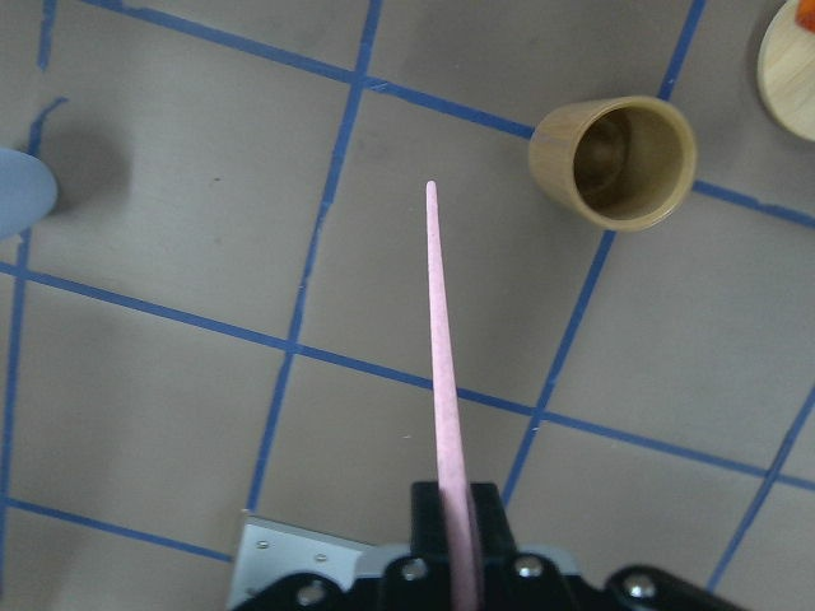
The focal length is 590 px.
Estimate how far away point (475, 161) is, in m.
0.487
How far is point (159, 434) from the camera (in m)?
0.566
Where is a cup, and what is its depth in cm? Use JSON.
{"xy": [615, 159], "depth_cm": 47.2}
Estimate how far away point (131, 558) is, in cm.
60.9
